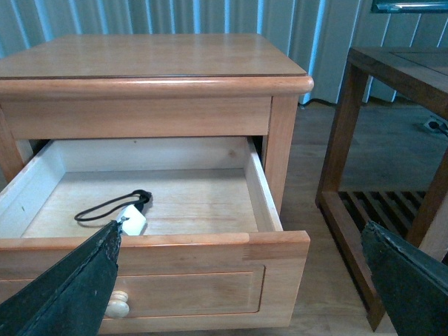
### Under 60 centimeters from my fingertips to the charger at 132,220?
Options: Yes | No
Yes

